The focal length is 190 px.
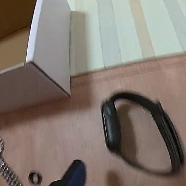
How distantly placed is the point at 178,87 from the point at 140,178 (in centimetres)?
8.5

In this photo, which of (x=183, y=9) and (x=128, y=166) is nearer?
(x=128, y=166)

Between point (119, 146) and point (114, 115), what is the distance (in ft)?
0.07

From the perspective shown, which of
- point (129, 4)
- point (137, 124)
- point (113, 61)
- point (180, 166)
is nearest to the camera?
point (180, 166)

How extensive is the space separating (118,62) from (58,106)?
2.78 inches

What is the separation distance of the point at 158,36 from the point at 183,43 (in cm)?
2.6

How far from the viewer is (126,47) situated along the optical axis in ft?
0.59

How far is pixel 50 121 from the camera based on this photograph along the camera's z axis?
0.18 meters

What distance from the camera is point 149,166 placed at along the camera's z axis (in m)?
0.14

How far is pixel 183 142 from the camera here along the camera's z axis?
5.35 inches

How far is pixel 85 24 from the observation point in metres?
0.21

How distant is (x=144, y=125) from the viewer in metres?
0.15

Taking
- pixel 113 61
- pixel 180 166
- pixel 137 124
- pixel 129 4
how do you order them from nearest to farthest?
1. pixel 180 166
2. pixel 137 124
3. pixel 113 61
4. pixel 129 4

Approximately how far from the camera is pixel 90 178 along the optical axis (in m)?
0.15

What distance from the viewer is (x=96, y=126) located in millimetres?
162

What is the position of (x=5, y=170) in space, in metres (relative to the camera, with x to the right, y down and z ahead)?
(-0.099, 0.076, 0.176)

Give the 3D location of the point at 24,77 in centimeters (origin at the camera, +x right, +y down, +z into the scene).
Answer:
(-5.3, -1.2, 13.7)

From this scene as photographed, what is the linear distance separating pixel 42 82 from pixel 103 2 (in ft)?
0.42

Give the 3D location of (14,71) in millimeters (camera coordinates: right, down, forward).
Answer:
(-57, -16, 126)

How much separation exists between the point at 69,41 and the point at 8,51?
0.299 feet

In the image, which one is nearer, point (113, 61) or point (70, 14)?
point (113, 61)

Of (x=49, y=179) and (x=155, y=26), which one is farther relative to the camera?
(x=155, y=26)

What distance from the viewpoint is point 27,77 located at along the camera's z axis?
5.42 inches
